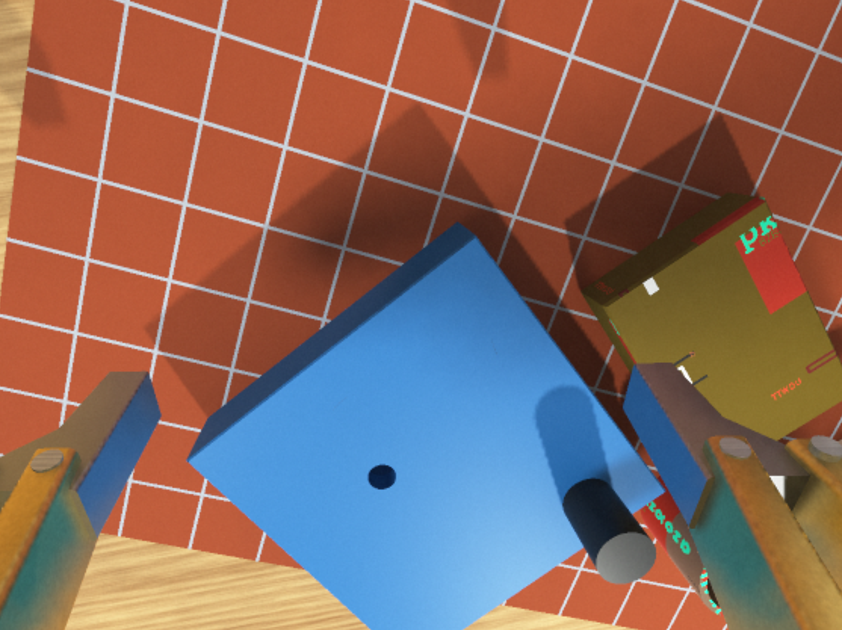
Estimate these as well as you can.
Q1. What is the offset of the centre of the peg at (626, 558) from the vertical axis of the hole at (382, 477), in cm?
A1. Approx. 6.1 centimeters

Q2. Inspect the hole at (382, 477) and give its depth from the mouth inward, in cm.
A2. Approx. 0.7 centimeters

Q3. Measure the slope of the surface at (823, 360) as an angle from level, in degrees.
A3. Approx. 0 degrees

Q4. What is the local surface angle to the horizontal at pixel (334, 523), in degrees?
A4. Approx. 0 degrees

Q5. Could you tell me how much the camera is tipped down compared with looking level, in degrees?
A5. Approx. 71 degrees

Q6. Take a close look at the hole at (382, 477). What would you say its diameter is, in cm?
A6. Approx. 0.8 centimeters

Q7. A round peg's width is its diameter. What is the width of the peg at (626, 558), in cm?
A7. Approx. 1.6 centimeters

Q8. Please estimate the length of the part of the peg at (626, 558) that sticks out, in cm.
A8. Approx. 2.3 centimeters

